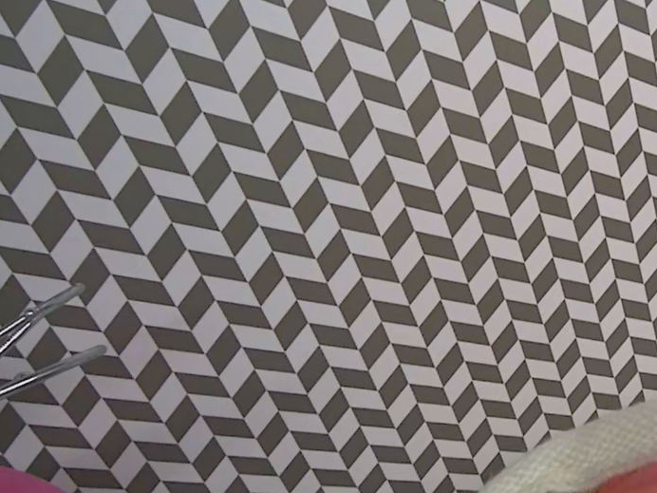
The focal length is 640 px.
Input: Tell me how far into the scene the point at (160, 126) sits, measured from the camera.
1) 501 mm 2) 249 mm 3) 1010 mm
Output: 1
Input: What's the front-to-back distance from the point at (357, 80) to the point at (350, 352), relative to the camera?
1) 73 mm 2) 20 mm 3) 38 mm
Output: 1
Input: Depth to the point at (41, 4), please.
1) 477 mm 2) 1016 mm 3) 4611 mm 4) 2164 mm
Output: 1
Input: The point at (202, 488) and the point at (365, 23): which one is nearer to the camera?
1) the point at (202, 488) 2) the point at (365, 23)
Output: 2
